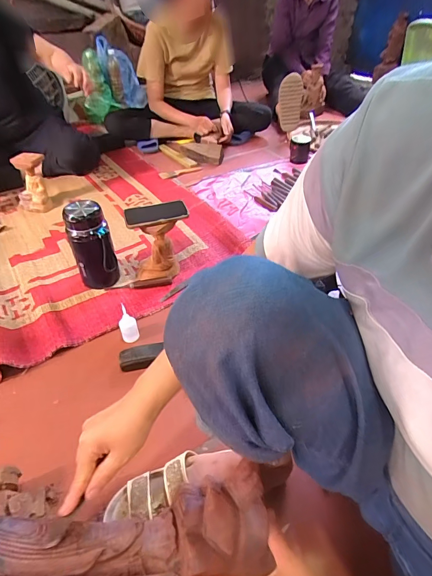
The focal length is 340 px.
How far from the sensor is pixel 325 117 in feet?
5.85

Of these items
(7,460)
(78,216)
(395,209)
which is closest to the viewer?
(395,209)

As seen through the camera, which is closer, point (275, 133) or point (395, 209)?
point (395, 209)

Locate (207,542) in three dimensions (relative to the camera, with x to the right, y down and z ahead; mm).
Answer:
(-9, 276, 372)

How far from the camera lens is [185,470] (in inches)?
19.92

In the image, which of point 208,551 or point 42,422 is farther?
point 42,422

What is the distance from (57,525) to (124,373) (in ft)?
1.06

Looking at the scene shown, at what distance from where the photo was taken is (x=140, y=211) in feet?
2.68

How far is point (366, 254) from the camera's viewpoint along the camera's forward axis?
25.8 cm

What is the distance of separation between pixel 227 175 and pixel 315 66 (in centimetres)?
93.7

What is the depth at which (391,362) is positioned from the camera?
26.9 centimetres

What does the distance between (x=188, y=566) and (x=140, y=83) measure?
196.3cm

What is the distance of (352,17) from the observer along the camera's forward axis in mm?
2017

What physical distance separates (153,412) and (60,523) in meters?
0.16

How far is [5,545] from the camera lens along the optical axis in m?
0.35

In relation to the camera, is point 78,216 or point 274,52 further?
point 274,52

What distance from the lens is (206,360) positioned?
0.719 ft

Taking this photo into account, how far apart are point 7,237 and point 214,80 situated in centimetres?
119.9

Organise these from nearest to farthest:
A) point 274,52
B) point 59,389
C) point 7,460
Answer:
point 7,460 < point 59,389 < point 274,52

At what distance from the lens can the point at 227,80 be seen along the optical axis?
1.66 metres

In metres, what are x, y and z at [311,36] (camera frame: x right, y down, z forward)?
(0.520, -1.374, 1.869)

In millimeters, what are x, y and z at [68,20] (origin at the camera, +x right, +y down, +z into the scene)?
(-692, -1253, 1600)

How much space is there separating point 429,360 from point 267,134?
5.116 feet
